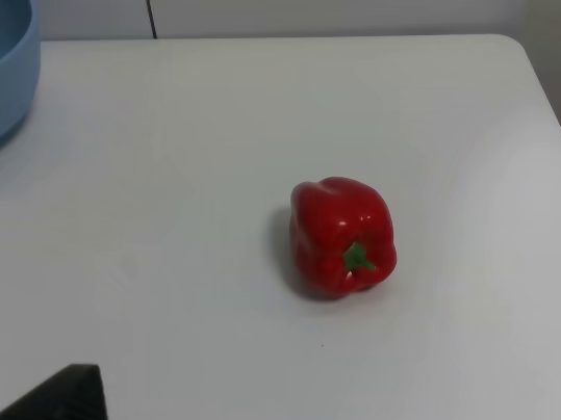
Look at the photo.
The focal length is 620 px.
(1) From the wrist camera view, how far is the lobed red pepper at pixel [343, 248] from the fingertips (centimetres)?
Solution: About 30.3 centimetres.
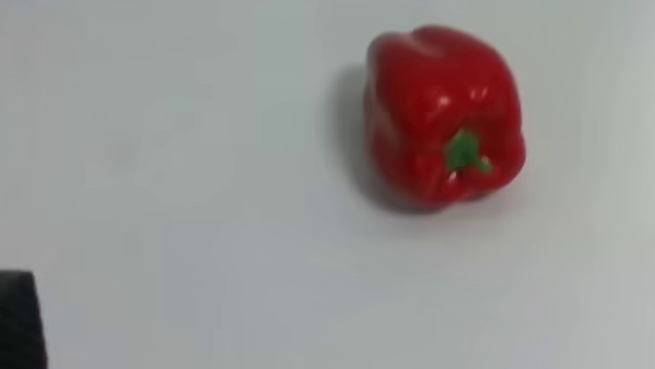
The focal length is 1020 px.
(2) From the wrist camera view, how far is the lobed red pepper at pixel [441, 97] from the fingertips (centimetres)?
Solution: About 32.7 centimetres.
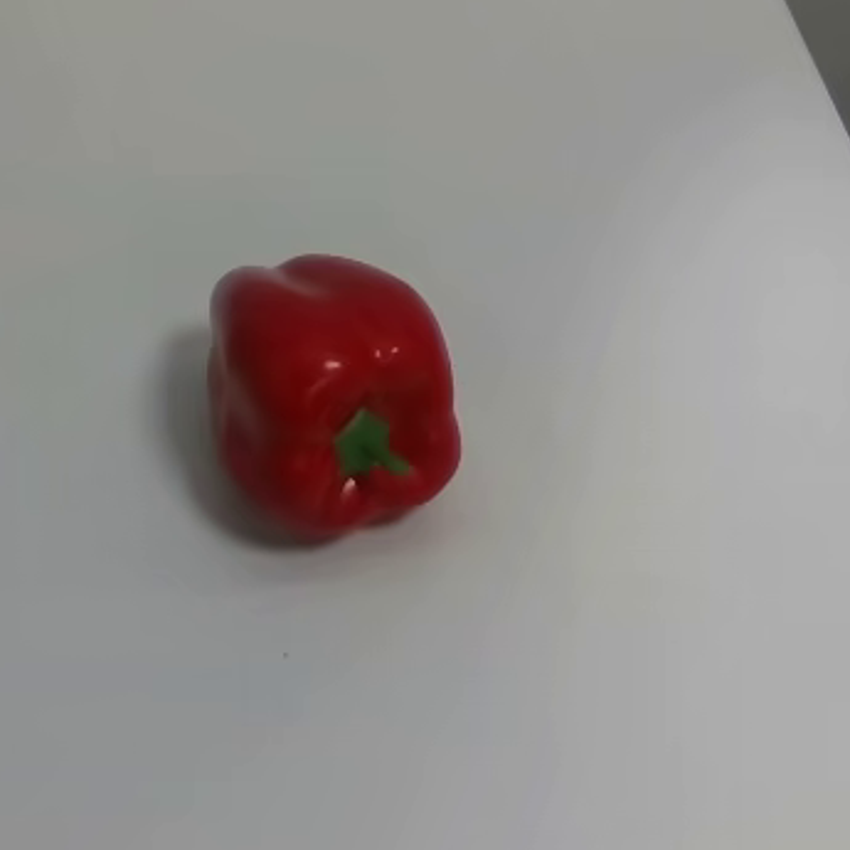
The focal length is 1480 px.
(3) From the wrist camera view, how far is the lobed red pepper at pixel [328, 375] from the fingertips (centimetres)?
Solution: About 29.9 centimetres.
